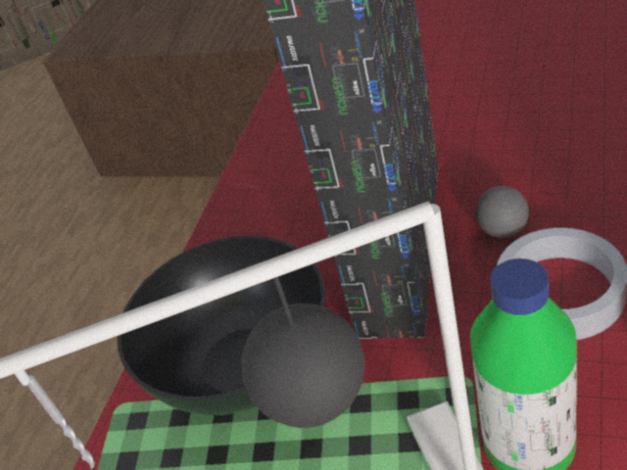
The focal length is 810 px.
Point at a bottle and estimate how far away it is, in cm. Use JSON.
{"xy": [525, 371], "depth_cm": 44.4}
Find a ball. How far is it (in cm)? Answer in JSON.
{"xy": [502, 211], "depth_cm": 65.2}
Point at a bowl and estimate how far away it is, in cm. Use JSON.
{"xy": [211, 328], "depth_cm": 66.6}
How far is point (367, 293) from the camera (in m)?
0.595
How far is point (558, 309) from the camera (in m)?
0.453
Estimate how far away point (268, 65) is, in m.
1.717
